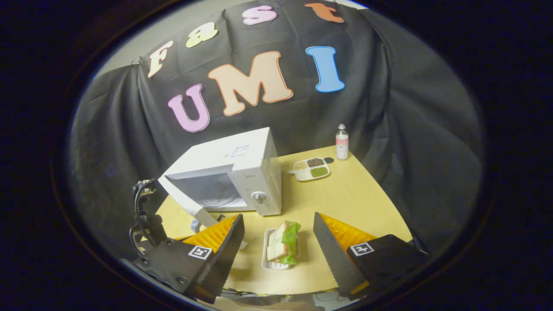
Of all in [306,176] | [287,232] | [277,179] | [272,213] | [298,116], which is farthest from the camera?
[298,116]

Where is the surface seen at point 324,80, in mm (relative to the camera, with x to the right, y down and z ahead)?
(226, -423, 526)

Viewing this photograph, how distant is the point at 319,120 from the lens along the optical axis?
2.131 ft

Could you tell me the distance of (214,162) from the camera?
0.37 meters

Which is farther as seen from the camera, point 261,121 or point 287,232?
point 261,121

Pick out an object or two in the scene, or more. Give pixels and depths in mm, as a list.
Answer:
- white microwave (242, 167): 319 mm
- small bottle (341, 142): 549 mm
- small white tray (266, 261): 265 mm
- wooden table (358, 202): 379 mm
- lettuce sandwich (282, 241): 248 mm

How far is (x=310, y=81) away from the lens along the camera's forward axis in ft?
1.76

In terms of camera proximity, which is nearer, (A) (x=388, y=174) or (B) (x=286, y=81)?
(B) (x=286, y=81)

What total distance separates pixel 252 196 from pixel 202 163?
0.19 meters

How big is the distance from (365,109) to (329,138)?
0.28m

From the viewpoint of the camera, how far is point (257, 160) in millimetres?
327

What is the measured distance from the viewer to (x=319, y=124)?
26.06 inches

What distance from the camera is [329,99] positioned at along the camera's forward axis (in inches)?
23.01

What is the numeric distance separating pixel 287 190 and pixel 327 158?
0.899 ft

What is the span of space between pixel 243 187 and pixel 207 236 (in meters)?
0.27

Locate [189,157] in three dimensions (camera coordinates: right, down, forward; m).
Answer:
(-0.346, -0.006, 0.469)

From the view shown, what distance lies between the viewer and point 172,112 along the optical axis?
608 mm

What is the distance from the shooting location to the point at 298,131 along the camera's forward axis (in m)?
0.69
